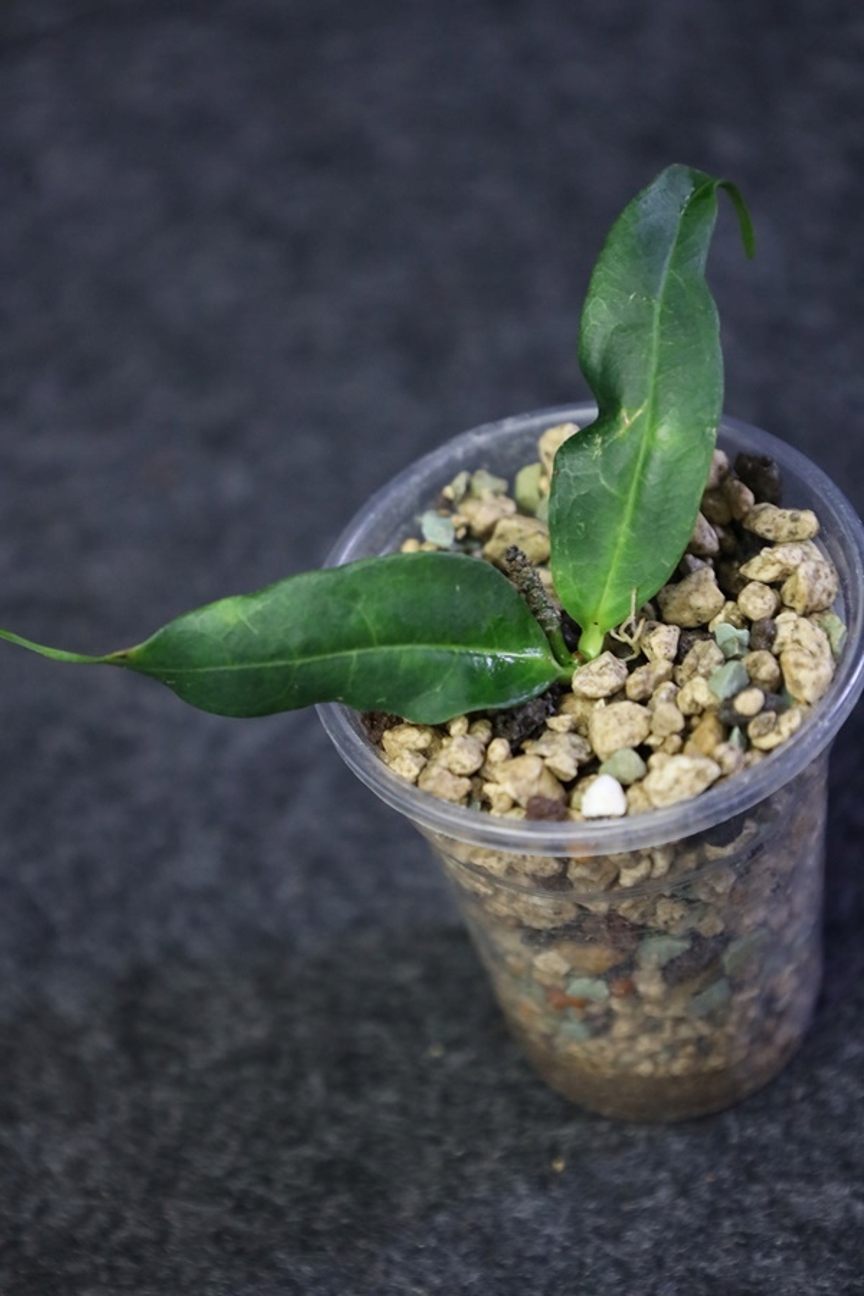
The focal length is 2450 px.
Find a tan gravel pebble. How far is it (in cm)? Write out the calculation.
Position in the image: (804, 657)
Opposite edges: (791, 612), (815, 702)
Apparent size = sqrt((815 - 791)^2 + (702 - 612)^2) = 93 px
Real size: about 1.3 cm
Depth = focal length * real size / apparent size = 2450 * 1.3 / 93 = 34.2 cm
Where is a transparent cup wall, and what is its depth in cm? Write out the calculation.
Position in the image: (657, 955)
Opposite edges: (496, 990), (818, 923)
Apparent size = sqrt((818 - 496)^2 + (990 - 923)^2) = 329 px
Real size: about 5.0 cm
Depth = focal length * real size / apparent size = 2450 * 5.0 / 329 = 37.2 cm
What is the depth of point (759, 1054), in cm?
39.8
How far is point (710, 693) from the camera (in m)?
0.349
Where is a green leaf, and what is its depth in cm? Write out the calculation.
Position in the image: (640, 403)
Opposite edges: (592, 654), (683, 170)
Apparent size = sqrt((683 - 592)^2 + (654 - 170)^2) = 492 px
Real size: about 7.1 cm
Depth = focal length * real size / apparent size = 2450 * 7.1 / 492 = 35.4 cm
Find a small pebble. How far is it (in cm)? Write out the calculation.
Position in the image: (680, 779)
Opposite edges: (645, 791), (719, 766)
Apparent size = sqrt((719 - 645)^2 + (791 - 766)^2) = 78 px
Real size: about 1.1 cm
Depth = focal length * real size / apparent size = 2450 * 1.1 / 78 = 34.6 cm
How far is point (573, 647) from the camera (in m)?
0.368
